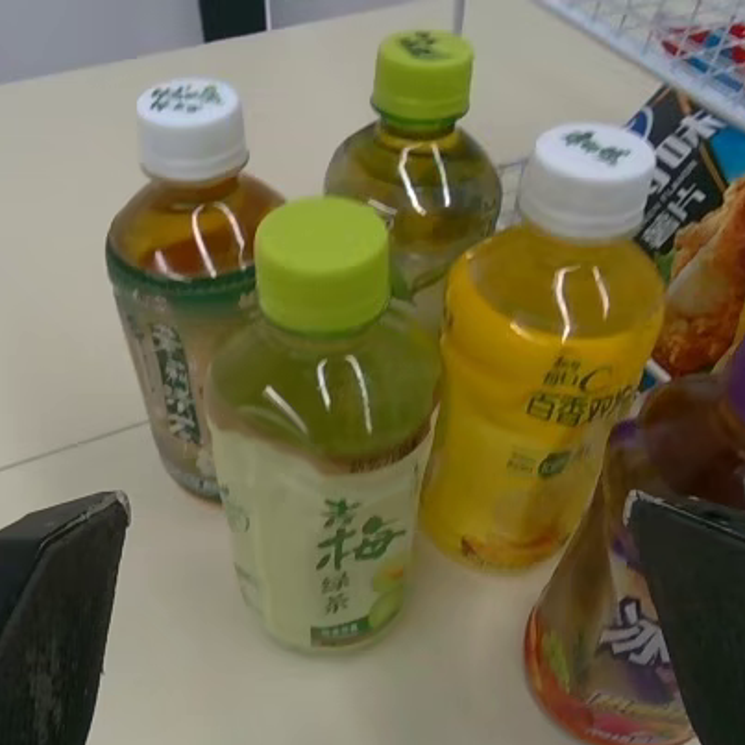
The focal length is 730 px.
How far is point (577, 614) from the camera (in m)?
0.202
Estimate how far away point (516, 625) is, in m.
0.262
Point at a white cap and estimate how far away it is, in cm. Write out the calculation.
Location: (189, 119)
Endpoints: (139, 133), (242, 125)
Size in the image = sqrt((242 - 139)^2 + (133 - 125)^2) = 103 px
True size ≈ 2.8 cm
Depth = focal length * true size / size in the image = 730 * 2.8 / 103 = 19.8 cm
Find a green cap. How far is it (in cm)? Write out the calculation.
Location: (320, 244)
Endpoints: (321, 198), (321, 333)
Size in the image = 333 - 198 = 135 px
True size ≈ 3.2 cm
Depth = focal length * true size / size in the image = 730 * 3.2 / 135 = 17.3 cm
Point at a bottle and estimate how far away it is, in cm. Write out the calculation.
Location: (324, 389)
Endpoints: (208, 407), (429, 440)
Size in the image = sqrt((429 - 208)^2 + (440 - 407)^2) = 223 px
True size ≈ 5.7 cm
Depth = focal length * true size / size in the image = 730 * 5.7 / 223 = 18.7 cm
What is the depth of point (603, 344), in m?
0.189
